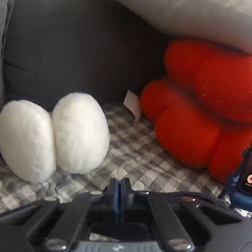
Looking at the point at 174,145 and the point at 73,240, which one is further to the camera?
the point at 174,145

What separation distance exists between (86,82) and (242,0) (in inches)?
12.54

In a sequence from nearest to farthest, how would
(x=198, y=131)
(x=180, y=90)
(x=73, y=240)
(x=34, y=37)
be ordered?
(x=73, y=240), (x=34, y=37), (x=198, y=131), (x=180, y=90)

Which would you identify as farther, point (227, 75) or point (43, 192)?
point (227, 75)

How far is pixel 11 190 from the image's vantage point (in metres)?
0.243

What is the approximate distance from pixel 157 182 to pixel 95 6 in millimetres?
343

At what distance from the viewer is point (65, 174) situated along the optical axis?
294mm

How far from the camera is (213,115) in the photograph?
369 millimetres

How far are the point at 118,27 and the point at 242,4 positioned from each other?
0.249 meters

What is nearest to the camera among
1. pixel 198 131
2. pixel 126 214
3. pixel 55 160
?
pixel 126 214

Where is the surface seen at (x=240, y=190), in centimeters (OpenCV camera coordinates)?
(17.5, 9.5, 27.5)

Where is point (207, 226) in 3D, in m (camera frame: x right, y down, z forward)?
(0.029, 0.036, 0.066)

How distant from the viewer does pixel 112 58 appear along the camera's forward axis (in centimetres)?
41.0

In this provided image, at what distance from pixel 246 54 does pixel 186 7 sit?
13.5cm

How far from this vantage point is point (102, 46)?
39.0cm

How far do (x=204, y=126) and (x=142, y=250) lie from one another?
0.327 metres

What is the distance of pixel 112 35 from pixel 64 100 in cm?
21.5

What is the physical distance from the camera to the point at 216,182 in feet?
1.179

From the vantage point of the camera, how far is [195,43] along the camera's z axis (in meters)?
0.369

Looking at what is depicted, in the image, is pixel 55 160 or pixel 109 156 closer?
pixel 55 160

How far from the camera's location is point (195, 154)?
0.348 m

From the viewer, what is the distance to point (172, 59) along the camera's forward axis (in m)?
0.388

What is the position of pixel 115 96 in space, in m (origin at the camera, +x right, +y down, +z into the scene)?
(-0.023, -0.063, 0.448)
